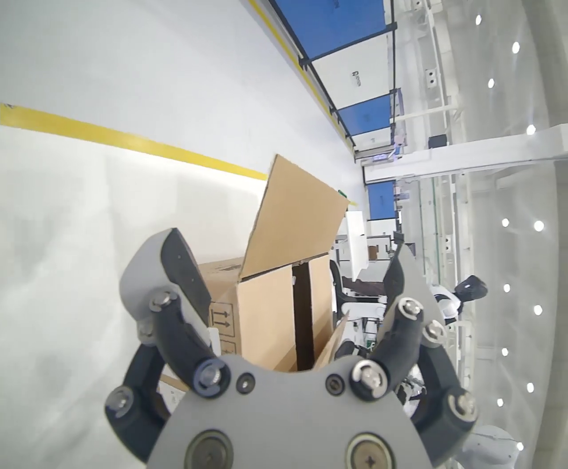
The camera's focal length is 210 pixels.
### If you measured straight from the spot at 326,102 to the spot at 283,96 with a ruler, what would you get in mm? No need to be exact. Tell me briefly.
Around 1814 millimeters.

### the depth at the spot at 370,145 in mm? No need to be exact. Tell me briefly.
Maybe 5582 millimeters.

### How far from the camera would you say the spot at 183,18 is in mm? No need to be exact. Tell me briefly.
Somewhere near 1093 millimeters.

